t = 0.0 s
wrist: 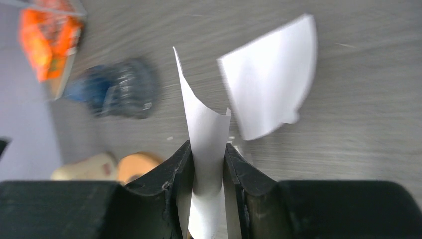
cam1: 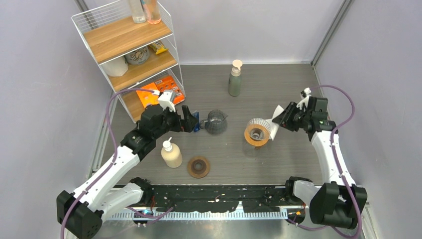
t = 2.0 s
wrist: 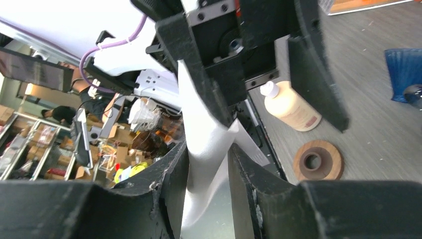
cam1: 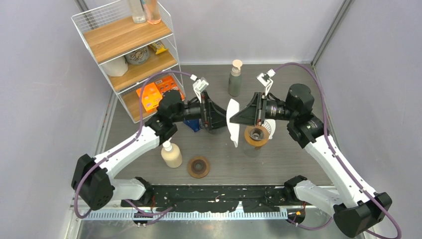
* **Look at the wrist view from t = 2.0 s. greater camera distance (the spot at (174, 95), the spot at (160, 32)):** The spot at (174, 95).
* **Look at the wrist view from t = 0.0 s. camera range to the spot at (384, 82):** 197 millimetres.
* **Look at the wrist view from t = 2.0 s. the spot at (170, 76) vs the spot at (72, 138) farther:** The spot at (72, 138).
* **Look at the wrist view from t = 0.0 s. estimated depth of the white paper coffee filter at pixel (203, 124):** 114 millimetres.
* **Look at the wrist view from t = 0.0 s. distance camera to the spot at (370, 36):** 196 millimetres.
